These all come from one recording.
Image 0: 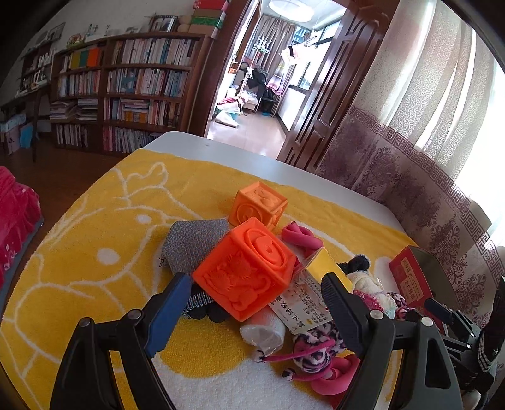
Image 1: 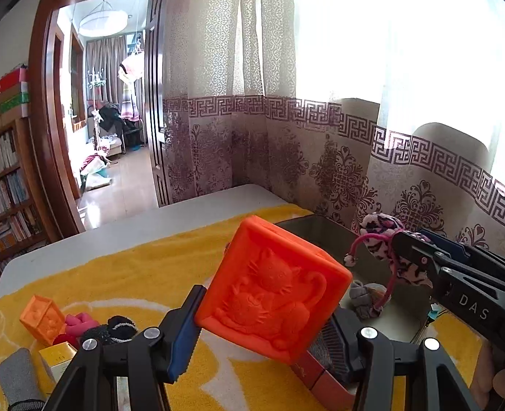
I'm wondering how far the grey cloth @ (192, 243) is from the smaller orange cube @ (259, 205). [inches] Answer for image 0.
3.8

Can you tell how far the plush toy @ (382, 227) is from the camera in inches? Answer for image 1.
6.8

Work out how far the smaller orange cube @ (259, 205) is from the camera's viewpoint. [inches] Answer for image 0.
9.1

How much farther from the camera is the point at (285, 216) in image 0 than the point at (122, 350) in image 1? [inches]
10.3

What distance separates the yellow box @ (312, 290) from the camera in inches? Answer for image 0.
4.8

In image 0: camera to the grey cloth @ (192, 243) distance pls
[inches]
6.6

